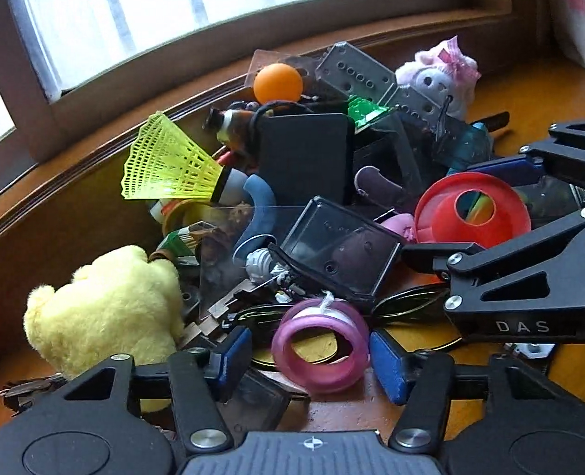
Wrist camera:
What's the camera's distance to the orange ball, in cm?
25.5 centimetres.
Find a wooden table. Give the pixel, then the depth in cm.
(584, 88), 37.1 centimetres
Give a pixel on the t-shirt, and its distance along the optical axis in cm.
Not in the image.
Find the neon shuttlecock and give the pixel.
(170, 167)
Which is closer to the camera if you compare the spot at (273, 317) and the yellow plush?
The yellow plush.
